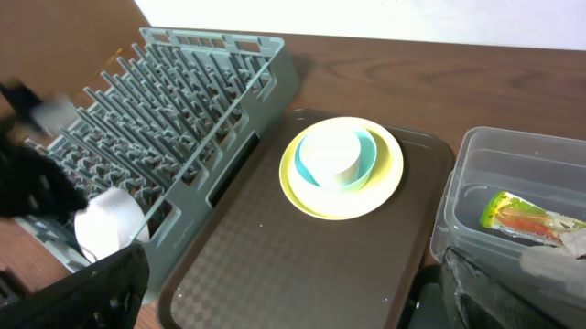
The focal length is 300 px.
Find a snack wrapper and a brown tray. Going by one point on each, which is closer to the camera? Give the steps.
Snack wrapper: at (514, 216), depth ≈ 33.4 cm
Brown tray: at (279, 269), depth ≈ 39.8 cm
Depths: 33.4 < 39.8
Closer to the camera: snack wrapper
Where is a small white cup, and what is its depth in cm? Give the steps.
Location: (330, 144)
Edge pixels: (330, 127), (330, 189)
Apparent size = 189 - 127 = 62 px
True size ≈ 8.2 cm
Distance from the camera = focal length * true size / apparent size = 300 * 8.2 / 62 = 39.7 cm
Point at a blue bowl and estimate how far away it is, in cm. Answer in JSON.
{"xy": [367, 160], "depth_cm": 40.0}
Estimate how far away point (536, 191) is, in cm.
36.1
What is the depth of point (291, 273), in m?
0.390
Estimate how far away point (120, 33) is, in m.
0.913
